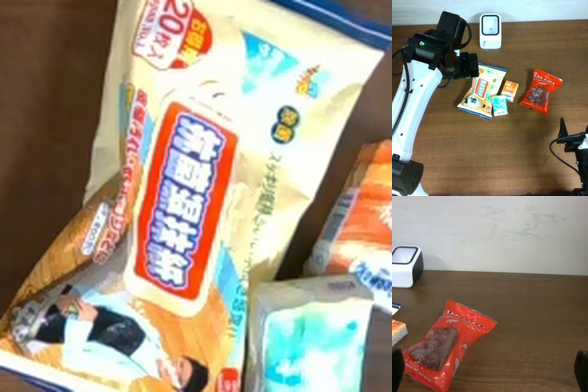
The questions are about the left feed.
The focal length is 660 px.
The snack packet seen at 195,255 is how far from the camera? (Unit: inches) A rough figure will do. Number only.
12
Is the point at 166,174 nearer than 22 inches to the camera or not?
yep
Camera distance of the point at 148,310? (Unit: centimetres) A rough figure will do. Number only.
28
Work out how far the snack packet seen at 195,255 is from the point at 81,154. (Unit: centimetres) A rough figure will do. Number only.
8
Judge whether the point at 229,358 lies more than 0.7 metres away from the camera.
nope
